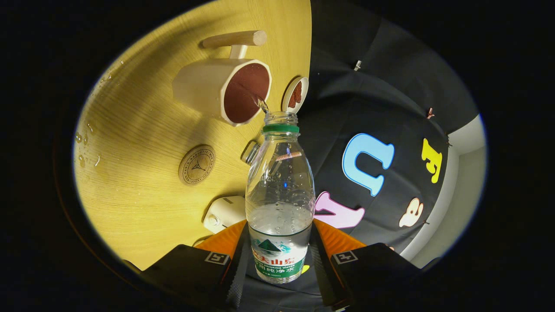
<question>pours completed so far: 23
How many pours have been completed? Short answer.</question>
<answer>23 pours</answer>
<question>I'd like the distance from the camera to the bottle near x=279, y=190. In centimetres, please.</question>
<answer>9.7</answer>
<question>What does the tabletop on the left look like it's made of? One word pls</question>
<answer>Wood</answer>
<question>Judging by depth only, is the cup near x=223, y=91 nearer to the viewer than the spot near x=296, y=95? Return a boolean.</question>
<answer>True</answer>
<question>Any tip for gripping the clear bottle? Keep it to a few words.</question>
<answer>Grip gently, keep it upright</answer>
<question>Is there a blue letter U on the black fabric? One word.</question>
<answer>Yes</answer>
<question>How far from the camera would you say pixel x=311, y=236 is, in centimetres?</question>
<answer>10.8</answer>
